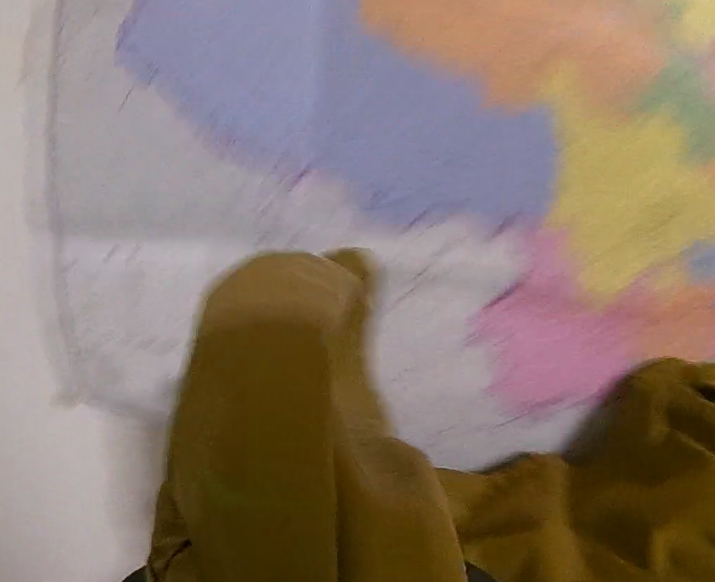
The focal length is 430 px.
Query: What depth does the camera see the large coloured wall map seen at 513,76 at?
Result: Depth: 23.7 cm.
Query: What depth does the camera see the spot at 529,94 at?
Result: Depth: 23.8 cm.
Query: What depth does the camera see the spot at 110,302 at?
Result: Depth: 32.7 cm.
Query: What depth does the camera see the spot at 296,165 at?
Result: Depth: 27.3 cm.
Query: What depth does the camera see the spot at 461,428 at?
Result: Depth: 28.2 cm.
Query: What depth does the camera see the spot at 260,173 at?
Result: Depth: 27.8 cm.
